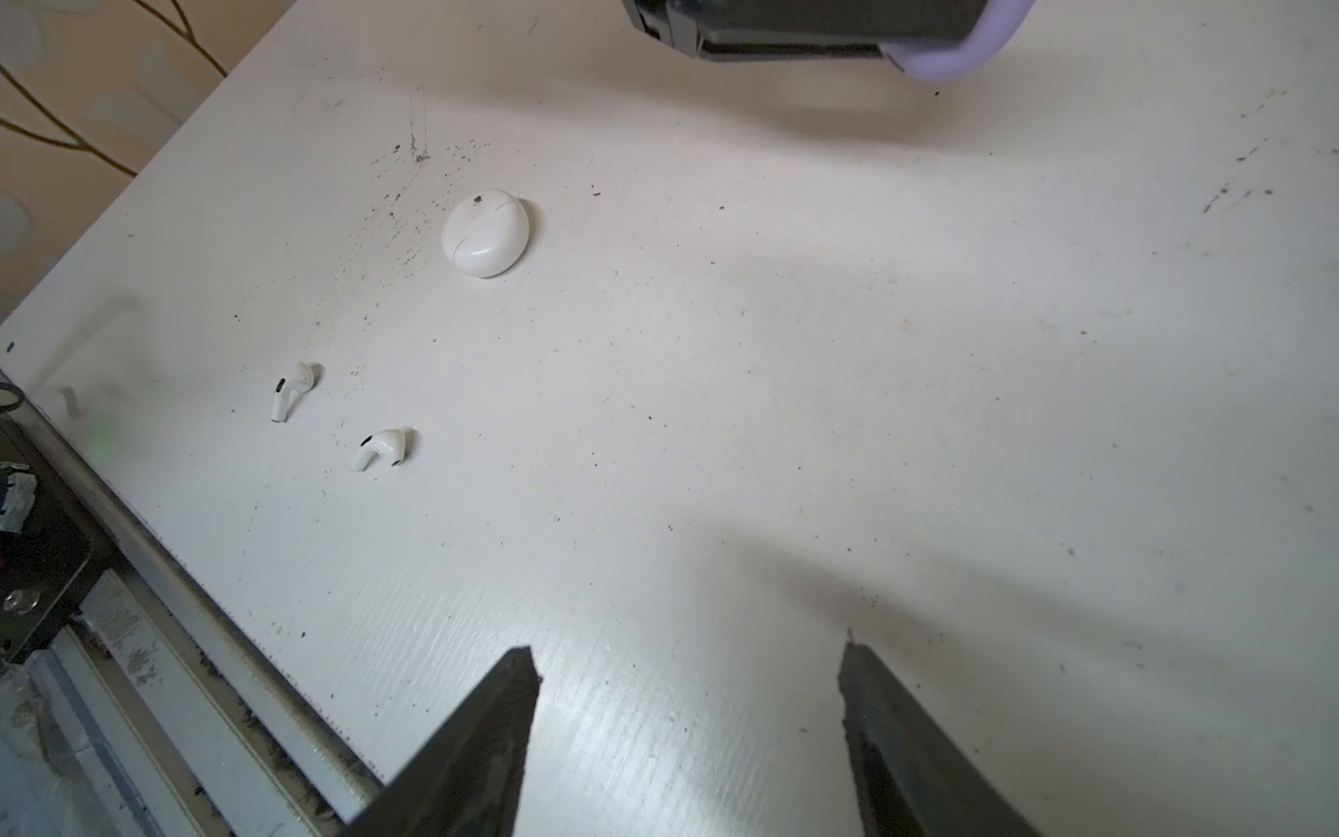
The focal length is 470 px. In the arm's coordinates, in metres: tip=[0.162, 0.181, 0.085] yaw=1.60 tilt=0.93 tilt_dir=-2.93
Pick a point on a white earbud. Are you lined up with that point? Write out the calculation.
White earbud: at (300, 379)
Spot straight below the gripper: (736, 660)
Gap right in the image ≈ -0.238 m
Gap up in the image ≈ 0.133 m
Image right, in the arm's axes = (cos(yaw), sin(yaw)) = (cos(1.60), sin(1.60)) = (-0.029, 1.000)
Image up, in the arm's axes = (-sin(yaw), cos(yaw)) = (-1.000, -0.029)
Move = gap right · image right + gap up · image up = -0.238 · (-0.029, 1.000) + 0.133 · (-1.000, -0.029) = (-0.126, -0.242) m
Goal = tip + move = (0.162, 0.181) + (-0.126, -0.242) = (0.036, -0.061) m
Length of the move = √((-0.126)² + (-0.242)²) = 0.273 m
Lined up (within 0.02 m)? 0.273 ≥ 0.02, so no
